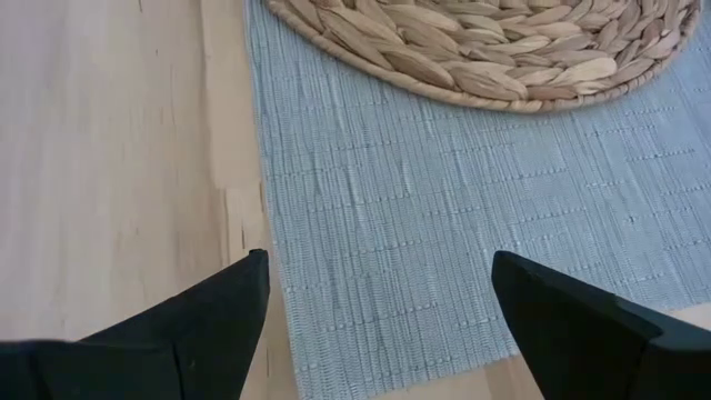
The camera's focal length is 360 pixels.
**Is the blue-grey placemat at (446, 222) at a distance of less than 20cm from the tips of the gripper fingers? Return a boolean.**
true

